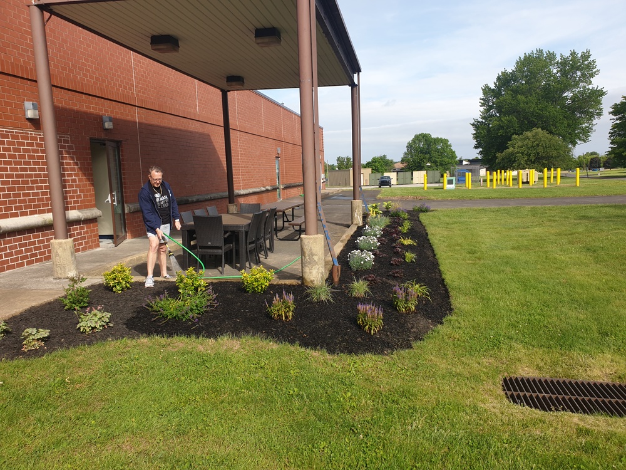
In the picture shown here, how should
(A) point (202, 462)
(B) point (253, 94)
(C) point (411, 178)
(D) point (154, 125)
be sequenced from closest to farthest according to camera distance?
(A) point (202, 462) → (D) point (154, 125) → (B) point (253, 94) → (C) point (411, 178)

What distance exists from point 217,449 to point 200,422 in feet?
1.12

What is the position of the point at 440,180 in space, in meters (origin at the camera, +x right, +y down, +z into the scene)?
(19.61, -8.33, 68.38)

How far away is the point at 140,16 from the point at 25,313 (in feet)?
16.7

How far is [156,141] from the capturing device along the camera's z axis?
12.2m

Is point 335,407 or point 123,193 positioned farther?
point 123,193

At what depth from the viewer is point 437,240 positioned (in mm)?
10453

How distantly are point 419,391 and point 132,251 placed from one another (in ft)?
24.0

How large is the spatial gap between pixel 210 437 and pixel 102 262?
6058mm

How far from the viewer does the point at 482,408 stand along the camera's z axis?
10.8 ft

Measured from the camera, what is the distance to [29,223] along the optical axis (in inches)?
309

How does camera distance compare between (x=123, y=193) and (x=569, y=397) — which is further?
(x=123, y=193)

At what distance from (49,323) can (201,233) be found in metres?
2.86

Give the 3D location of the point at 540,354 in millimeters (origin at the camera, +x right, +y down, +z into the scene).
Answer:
(2189, 1147, 4273)

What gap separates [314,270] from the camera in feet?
19.3

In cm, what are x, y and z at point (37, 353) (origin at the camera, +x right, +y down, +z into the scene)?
(-262, 112, 422)

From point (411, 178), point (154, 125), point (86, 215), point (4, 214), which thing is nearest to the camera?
point (4, 214)

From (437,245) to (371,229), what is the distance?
154 cm

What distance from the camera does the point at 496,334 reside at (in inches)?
185

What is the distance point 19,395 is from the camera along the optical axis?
3441mm

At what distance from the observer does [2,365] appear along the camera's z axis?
3.95 meters

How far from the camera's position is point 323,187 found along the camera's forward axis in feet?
152

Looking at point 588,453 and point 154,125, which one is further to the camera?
point 154,125
